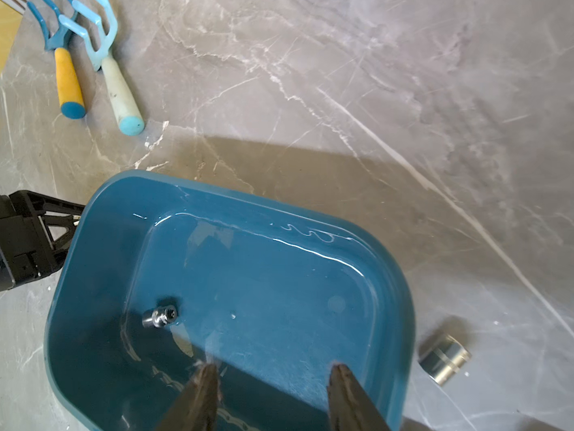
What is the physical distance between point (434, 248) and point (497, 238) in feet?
0.12

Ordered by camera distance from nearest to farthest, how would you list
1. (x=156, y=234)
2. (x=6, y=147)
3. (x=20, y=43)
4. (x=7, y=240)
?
1. (x=7, y=240)
2. (x=156, y=234)
3. (x=6, y=147)
4. (x=20, y=43)

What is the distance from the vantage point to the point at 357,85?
0.24m

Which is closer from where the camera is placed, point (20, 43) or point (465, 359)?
point (465, 359)

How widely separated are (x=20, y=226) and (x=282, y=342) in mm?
199

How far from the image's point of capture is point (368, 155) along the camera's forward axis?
8.71 inches

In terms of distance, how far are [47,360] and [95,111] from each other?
27.1 cm

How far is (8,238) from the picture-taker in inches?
6.38

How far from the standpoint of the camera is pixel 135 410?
18.8 centimetres

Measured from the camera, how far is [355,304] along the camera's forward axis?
0.20m

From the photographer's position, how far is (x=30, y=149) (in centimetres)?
35.2

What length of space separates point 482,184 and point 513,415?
0.13 metres

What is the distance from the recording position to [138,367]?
22.9 cm

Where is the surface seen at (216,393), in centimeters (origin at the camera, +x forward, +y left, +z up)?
(9.4, 2.5, -5.9)

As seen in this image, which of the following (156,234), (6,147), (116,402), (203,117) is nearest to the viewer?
(116,402)

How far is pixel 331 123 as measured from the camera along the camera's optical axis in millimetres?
235

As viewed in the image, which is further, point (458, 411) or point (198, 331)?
point (198, 331)

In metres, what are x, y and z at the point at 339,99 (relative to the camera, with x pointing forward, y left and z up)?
(0.238, -0.043, 0.091)

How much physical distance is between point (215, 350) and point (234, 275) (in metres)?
0.06

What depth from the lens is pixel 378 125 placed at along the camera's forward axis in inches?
8.81

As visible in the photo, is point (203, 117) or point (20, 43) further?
point (20, 43)

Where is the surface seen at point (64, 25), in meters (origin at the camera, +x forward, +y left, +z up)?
(0.359, 0.308, 0.244)

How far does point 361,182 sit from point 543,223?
11.1 centimetres
